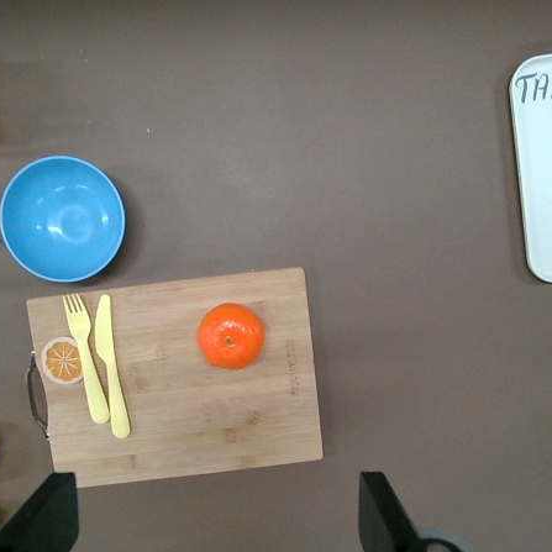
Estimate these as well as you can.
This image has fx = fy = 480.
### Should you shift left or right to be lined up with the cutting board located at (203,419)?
left

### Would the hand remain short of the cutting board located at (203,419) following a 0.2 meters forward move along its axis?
yes

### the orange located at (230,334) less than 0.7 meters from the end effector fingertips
yes

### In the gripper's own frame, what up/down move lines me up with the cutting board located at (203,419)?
down by 0.116 meters

